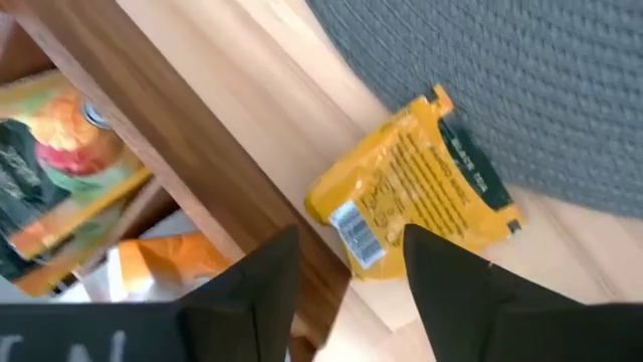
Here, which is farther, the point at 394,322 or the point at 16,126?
the point at 394,322

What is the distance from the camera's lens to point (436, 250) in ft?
0.268

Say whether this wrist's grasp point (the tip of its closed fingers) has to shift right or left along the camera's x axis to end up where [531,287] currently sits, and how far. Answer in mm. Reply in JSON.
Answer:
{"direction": "right", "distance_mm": 31}

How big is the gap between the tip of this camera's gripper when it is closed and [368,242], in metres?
0.027

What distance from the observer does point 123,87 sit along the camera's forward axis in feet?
0.400

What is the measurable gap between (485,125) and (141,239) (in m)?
0.145

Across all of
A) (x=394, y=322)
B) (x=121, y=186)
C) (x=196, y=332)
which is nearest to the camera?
(x=196, y=332)

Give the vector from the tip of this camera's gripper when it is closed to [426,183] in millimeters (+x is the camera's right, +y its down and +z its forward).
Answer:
(30, -19, 18)

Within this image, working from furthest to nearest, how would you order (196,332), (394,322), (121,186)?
(394,322) > (121,186) > (196,332)

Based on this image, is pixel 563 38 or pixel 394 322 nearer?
pixel 563 38

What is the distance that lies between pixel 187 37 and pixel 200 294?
0.427 feet

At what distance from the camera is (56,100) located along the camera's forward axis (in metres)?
0.133

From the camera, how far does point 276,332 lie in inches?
2.97

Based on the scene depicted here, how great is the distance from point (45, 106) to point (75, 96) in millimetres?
12

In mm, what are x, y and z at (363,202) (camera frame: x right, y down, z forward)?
(16, 8, 132)

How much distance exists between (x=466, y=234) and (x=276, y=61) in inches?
4.21

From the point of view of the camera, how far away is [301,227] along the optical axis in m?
0.147

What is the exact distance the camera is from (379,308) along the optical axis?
0.159 meters

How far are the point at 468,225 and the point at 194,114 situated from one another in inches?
4.90

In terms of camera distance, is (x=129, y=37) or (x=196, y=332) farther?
(x=129, y=37)

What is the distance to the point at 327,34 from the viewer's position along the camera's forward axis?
130 mm

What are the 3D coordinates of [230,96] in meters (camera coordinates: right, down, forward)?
(-0.043, -0.041, 0.151)

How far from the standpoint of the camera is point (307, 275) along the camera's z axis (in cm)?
13.1

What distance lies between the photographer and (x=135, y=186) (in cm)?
13.1

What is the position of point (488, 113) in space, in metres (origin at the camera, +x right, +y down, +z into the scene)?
(0.061, -0.026, 0.121)

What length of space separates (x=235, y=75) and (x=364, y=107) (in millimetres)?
61

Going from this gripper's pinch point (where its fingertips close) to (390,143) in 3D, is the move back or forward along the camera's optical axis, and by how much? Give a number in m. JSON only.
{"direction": "forward", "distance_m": 0.018}
